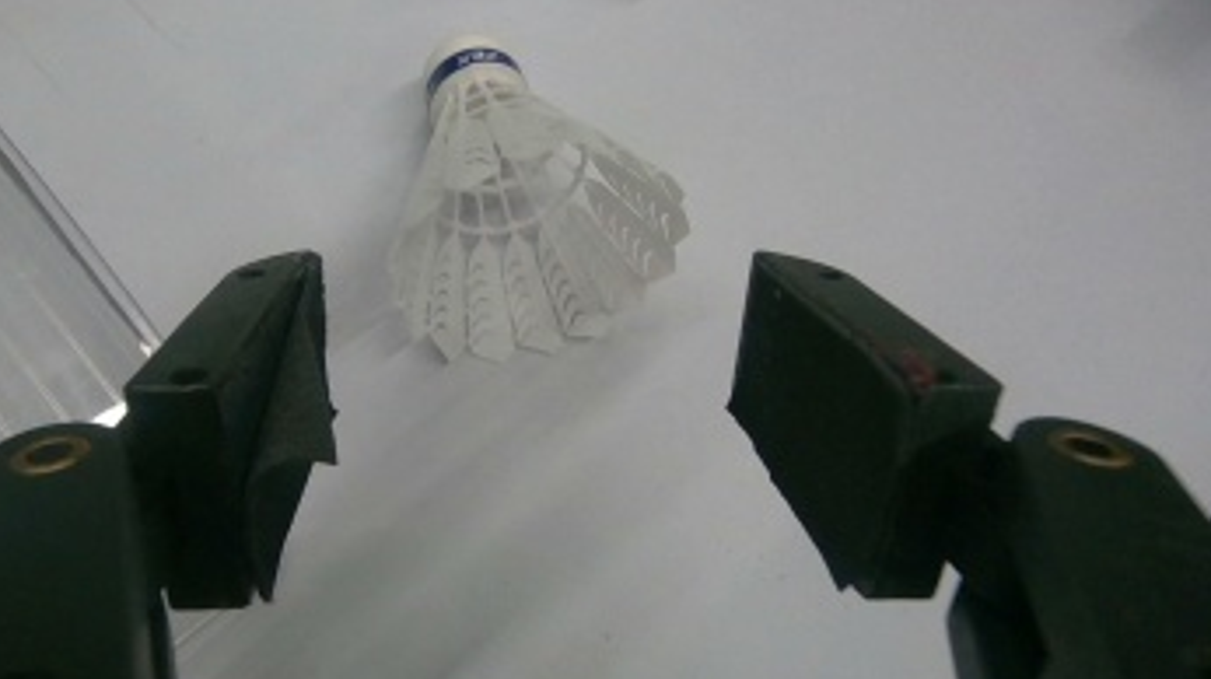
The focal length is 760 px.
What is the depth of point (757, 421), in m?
0.11
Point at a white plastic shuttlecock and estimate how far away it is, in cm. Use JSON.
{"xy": [544, 222], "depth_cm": 19.5}
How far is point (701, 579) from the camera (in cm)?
17.2
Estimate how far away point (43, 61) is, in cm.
19.5
